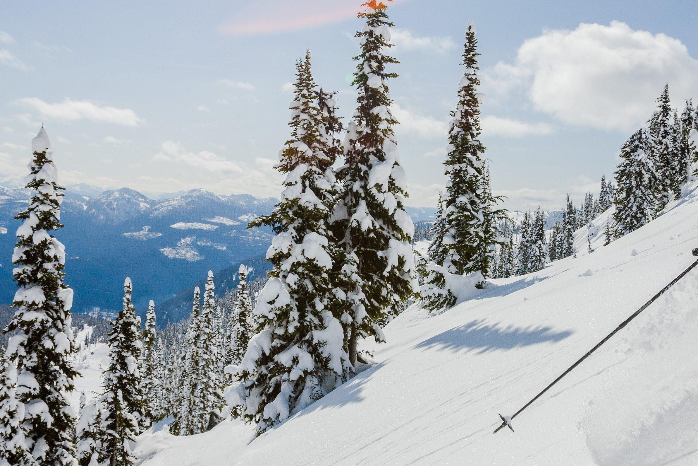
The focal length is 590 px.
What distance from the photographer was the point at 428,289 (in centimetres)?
3182

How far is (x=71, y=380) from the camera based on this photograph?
2199 centimetres

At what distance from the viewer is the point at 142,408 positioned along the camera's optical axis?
133 feet

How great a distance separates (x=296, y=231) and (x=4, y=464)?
42.1 feet

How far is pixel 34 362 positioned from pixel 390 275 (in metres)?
12.4

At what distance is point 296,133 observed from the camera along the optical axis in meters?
18.9

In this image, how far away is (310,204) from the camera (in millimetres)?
18367

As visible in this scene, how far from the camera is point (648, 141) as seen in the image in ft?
178

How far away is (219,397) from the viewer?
59256 millimetres

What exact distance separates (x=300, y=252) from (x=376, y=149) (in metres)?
5.12

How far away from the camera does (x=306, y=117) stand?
62.2 feet

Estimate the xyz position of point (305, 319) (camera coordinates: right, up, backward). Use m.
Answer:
(-1.21, -2.74, -18.60)

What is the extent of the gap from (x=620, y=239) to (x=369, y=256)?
1280cm

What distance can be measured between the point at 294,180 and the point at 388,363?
6.33 m

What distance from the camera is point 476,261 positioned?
94.0 feet

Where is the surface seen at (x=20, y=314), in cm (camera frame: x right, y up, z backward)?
(-1062, -273, -2055)

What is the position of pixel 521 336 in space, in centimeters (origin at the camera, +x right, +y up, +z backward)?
(342, -203, -1115)
